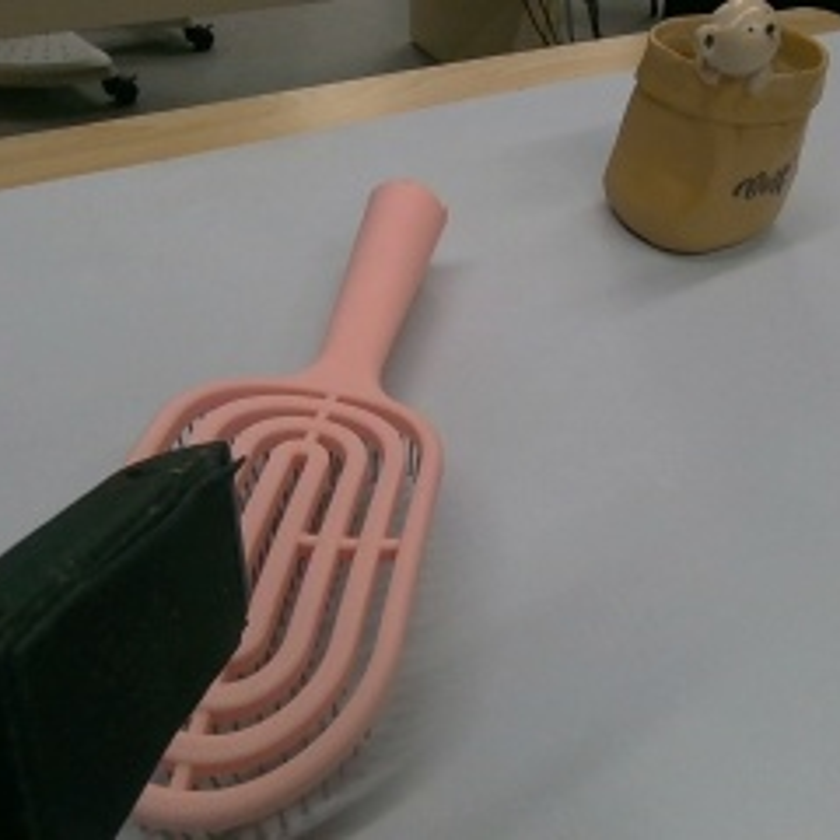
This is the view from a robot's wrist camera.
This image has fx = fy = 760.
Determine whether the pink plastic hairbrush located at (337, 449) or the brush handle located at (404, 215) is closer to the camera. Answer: pink plastic hairbrush
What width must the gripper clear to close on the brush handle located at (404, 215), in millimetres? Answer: 23
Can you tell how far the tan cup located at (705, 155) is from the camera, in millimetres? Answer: 302
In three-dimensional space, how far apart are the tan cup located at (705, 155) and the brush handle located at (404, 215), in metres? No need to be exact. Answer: 0.12
